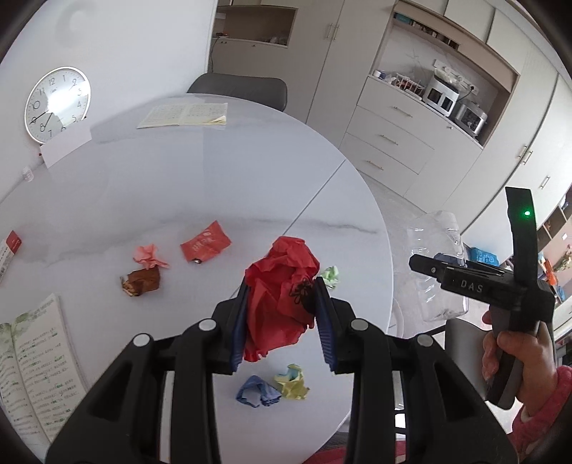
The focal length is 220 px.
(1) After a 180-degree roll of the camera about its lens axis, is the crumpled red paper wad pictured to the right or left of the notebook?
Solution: left
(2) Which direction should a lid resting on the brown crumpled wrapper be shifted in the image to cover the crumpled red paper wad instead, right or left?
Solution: right
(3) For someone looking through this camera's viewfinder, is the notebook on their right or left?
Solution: left
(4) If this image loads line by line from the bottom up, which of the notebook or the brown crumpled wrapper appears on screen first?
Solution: the brown crumpled wrapper
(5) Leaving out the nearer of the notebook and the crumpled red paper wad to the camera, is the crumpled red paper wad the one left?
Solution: no
